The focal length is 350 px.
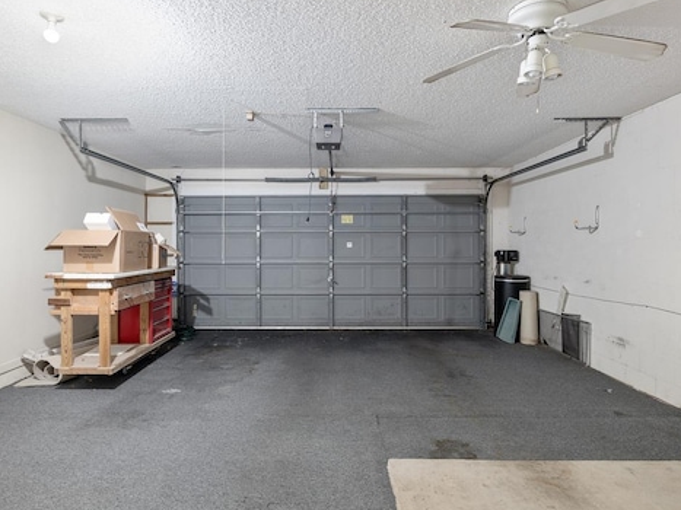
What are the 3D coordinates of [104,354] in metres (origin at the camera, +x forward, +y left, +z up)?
(3.36, 2.32, -0.98)

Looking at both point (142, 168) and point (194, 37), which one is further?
point (142, 168)

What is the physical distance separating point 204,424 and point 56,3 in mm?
2887

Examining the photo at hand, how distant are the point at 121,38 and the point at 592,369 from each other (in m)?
5.40

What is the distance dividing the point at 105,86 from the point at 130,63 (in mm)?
560

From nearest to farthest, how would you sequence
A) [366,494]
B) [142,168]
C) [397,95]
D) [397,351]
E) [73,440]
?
[366,494] → [73,440] → [397,95] → [397,351] → [142,168]

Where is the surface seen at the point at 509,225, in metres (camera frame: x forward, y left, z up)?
(6.14, -2.87, 0.52)

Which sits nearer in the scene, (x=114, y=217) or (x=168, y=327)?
(x=114, y=217)

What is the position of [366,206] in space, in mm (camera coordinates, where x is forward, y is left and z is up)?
(6041, -431, 844)

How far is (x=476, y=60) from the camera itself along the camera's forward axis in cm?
197

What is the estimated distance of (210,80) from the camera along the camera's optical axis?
8.97 feet

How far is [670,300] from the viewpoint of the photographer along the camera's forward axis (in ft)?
10.8

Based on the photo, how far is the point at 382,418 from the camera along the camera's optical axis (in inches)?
115

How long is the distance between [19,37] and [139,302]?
8.54ft

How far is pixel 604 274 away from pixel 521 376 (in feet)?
4.87

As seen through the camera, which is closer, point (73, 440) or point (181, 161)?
point (73, 440)

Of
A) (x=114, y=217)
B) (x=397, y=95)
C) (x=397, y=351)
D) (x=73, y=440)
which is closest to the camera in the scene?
(x=73, y=440)

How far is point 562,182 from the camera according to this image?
479 cm

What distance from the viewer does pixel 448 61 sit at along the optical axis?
2.49 m

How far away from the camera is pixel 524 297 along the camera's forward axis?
5.31 metres

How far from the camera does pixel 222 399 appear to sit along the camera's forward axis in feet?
10.5

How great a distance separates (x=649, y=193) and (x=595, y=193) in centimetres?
70

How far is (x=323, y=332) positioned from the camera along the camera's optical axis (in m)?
5.85
